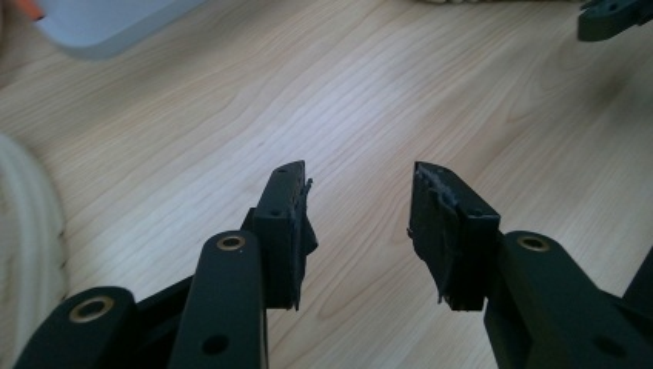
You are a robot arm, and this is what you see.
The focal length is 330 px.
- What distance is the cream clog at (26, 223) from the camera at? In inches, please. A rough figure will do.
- 6 inches
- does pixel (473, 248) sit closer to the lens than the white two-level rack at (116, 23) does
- Yes
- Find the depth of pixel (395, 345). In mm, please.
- 175 millimetres
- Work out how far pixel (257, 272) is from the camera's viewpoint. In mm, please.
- 64 millimetres
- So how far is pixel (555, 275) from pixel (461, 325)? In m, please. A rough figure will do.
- 0.14 metres
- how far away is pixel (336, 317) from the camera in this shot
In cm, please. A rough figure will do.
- 17 centimetres
